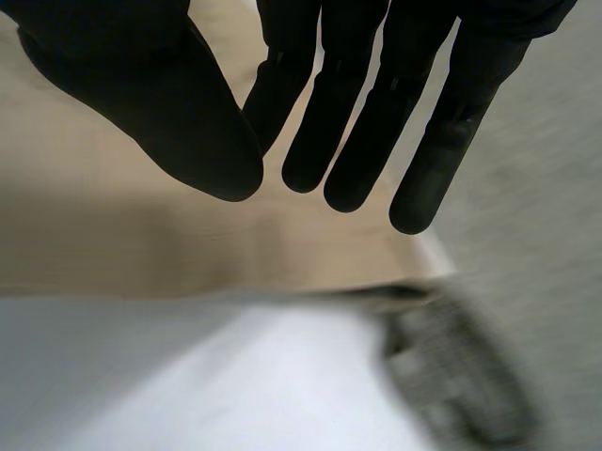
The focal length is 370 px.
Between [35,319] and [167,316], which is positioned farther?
[167,316]

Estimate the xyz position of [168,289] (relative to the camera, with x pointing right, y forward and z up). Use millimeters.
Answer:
(-79, 227, -41)

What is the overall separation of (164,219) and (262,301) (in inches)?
3.79

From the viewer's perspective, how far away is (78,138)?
8.96 inches

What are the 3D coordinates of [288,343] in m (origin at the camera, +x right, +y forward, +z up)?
(-0.007, 0.285, -0.093)

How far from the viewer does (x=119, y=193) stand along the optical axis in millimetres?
232

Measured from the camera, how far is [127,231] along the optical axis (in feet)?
0.737

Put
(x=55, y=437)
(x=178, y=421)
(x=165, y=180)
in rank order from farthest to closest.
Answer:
(x=165, y=180) → (x=178, y=421) → (x=55, y=437)

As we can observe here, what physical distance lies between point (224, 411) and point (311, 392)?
0.084 m

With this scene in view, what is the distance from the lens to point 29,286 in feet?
0.562

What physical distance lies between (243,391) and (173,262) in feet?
0.304

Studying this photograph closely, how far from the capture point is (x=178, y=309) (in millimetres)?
225

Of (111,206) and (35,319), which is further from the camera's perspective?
(111,206)

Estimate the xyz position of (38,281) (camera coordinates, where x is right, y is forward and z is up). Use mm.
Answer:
(-124, 175, -28)

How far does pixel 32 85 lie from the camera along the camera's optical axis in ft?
0.727

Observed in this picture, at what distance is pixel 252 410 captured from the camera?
23.0cm

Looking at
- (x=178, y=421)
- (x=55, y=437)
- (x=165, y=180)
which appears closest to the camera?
(x=55, y=437)

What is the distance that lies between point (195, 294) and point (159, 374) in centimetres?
5.6

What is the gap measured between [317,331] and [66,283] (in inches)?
7.81

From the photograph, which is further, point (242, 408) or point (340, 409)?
point (340, 409)

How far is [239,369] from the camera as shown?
0.781 feet

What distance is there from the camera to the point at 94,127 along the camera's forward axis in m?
0.241

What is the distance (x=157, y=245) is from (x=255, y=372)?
0.347 feet
